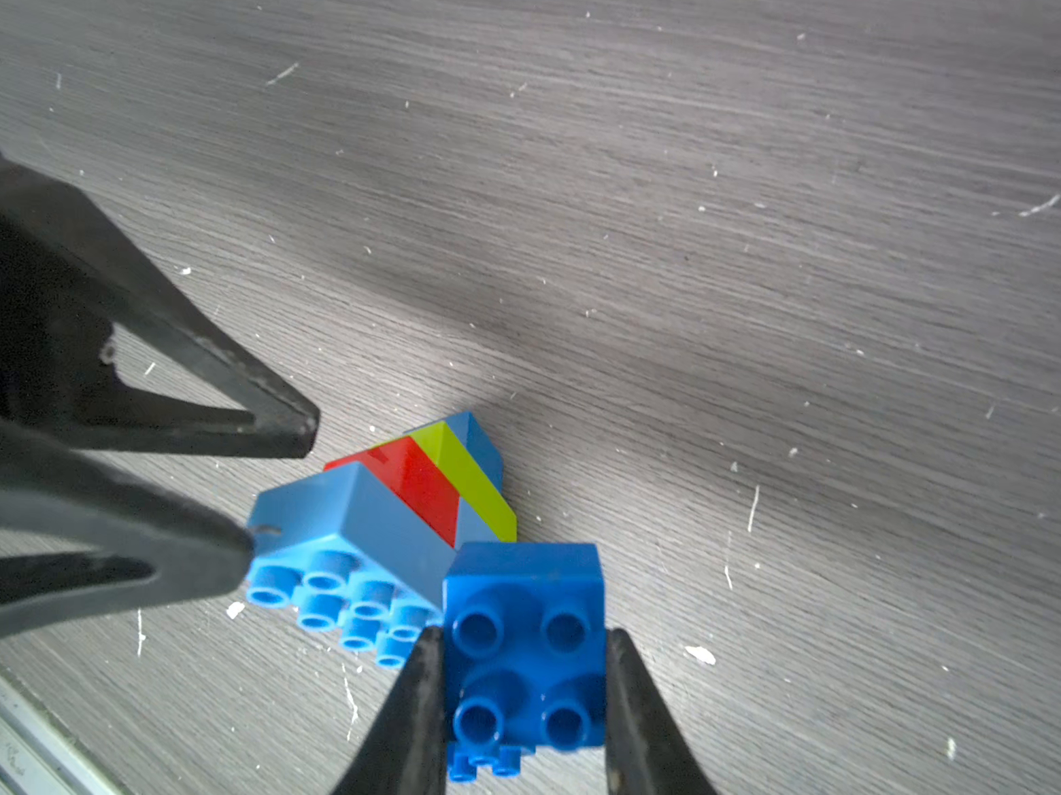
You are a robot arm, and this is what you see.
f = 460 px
1. Set the gripper width for the small blue brick located at (x=525, y=592): how wide is it?
(a) 23.9 cm
(b) 5.8 cm
(c) 2.9 cm
(d) 11.8 cm
c
2. The small blue brick located at (x=525, y=592) — depth?
(a) 3.9 cm
(b) 1.9 cm
(c) 0.9 cm
(d) 8.2 cm
d
